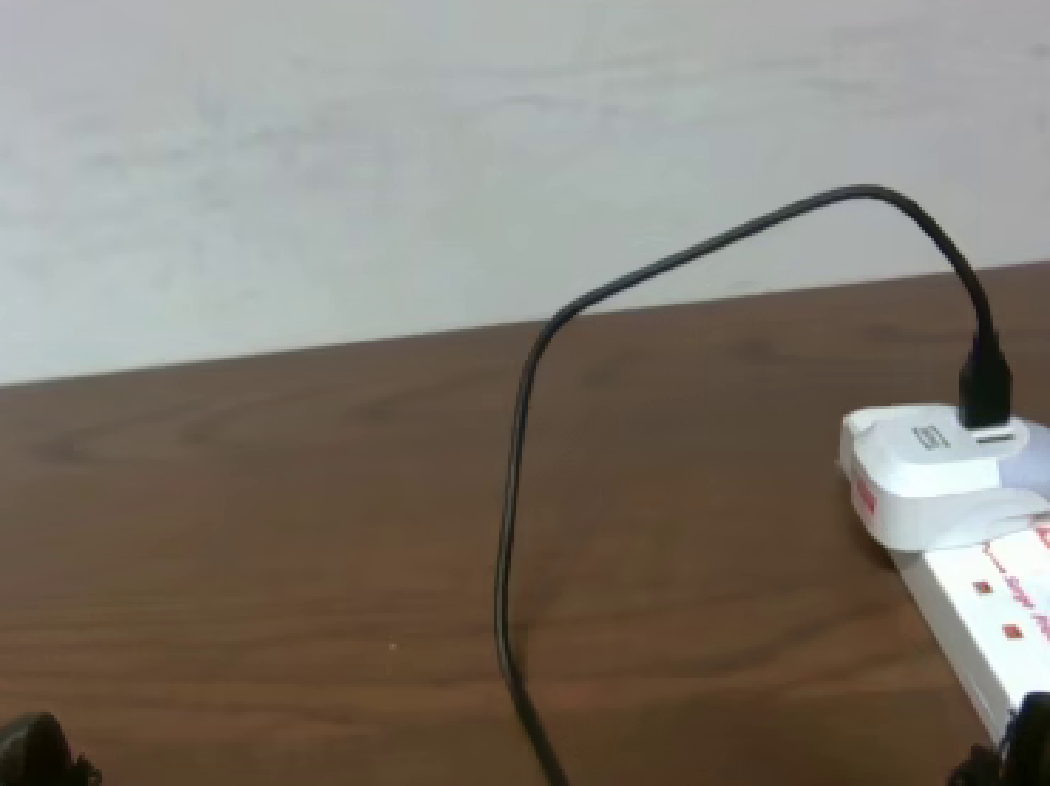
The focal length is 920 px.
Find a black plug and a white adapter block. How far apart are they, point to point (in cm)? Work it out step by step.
Black plug: pixel (986, 387), depth ≈ 33.3 cm
White adapter block: pixel (1048, 628), depth ≈ 29.3 cm
Offset across the image ≈ 8.0 cm
Depth offset = 33.3 - 29.3 = 4.0 cm
Straight-line distance = √(offset across the image² + depth offset²) = √(8.0² + 4.0²) = 8.9 cm
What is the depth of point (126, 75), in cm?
54.7
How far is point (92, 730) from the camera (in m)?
0.35
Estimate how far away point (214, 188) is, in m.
0.58
